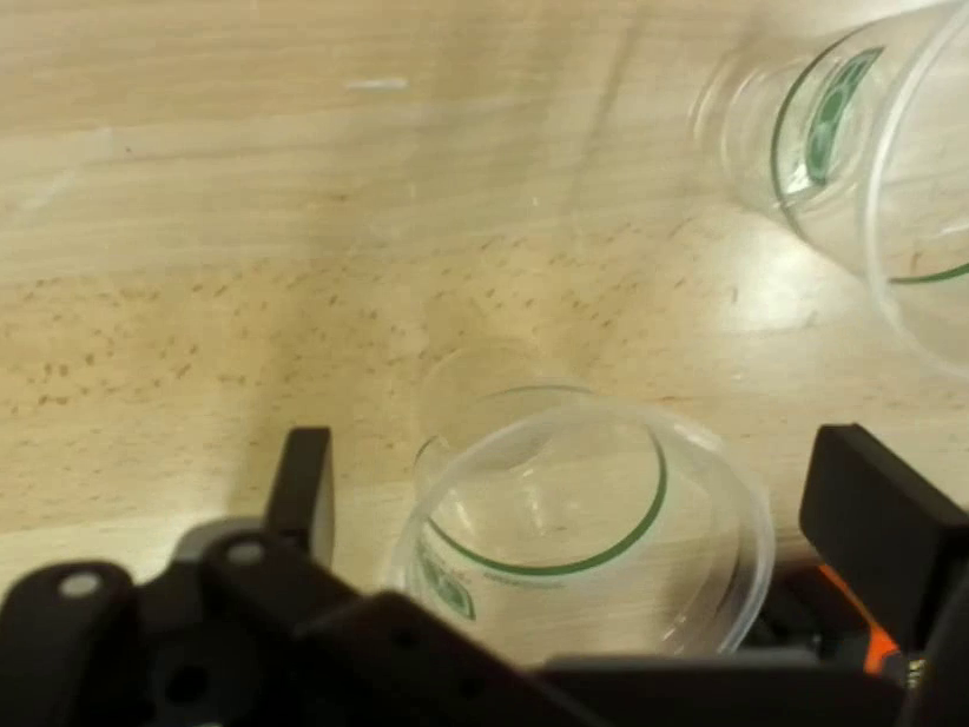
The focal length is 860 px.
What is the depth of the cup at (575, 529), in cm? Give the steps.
Real size ≈ 14.8 cm
Endpoints: (418, 459), (757, 611)
Apparent size = √((757 − 418)² + (611 − 459)²) = 372 px
Depth = focal length × real size ÷ apparent size = 860 × 14.8 ÷ 372 = 34.2 cm
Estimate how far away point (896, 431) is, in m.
0.339
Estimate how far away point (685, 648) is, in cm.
35.3
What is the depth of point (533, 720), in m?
0.076
